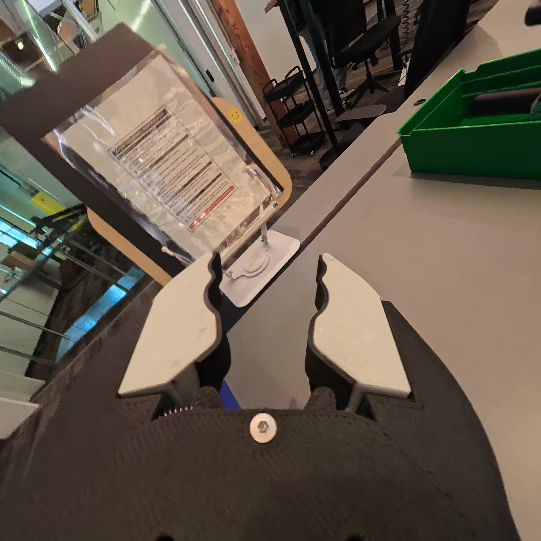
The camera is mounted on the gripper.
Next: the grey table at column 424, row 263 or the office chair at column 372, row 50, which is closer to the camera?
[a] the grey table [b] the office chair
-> [a] the grey table
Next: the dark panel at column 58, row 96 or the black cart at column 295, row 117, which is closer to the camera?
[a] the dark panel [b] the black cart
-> [a] the dark panel
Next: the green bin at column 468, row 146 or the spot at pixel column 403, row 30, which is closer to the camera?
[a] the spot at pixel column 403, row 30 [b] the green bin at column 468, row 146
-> [b] the green bin at column 468, row 146
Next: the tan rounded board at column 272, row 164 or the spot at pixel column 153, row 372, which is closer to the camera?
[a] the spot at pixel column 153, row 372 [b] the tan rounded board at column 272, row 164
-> [a] the spot at pixel column 153, row 372
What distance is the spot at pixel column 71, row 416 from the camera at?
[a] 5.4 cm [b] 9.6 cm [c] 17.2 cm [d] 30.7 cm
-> [a] 5.4 cm
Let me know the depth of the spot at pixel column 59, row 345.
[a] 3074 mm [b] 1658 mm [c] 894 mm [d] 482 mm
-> [a] 3074 mm
